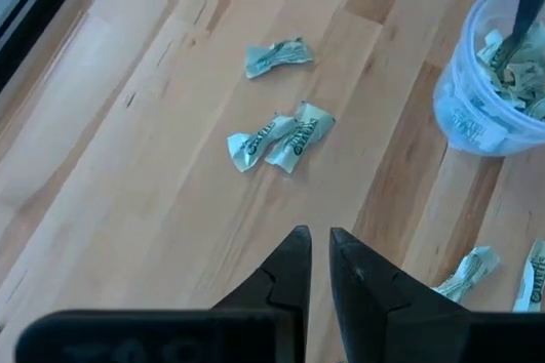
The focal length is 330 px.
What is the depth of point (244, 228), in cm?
25.5
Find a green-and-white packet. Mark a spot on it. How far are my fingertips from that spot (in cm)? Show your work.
Where the fingertips would meet: pixel (323, 245), depth ≈ 11.0 cm
Green-and-white packet: pixel (480, 261), depth ≈ 23.5 cm
Ahead = object depth - fingertip depth = 23.5 - 11.0 = 12.5 cm
Right of the fingertips ≈ 12.4 cm
Down from the fingertips ≈ 3.4 cm
Total distance = √(ahead² + right² + down²) = √(12.5² + 12.4² + 3.4²) = 17.9 cm
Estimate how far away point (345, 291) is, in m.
0.09
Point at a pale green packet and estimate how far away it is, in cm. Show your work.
Pixel: (288, 51)
Edges: (246, 64), (307, 46)
Span in pixels = √((307 - 246)² + (64 - 46)²) = 64 px
Physical span ≈ 5.5 cm
Distance = focal length × physical span / span in pixels = 330 × 5.5 / 64 = 28.4 cm
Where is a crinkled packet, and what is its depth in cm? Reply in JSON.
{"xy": [316, 121], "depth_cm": 26.3}
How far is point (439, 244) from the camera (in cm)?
24.9
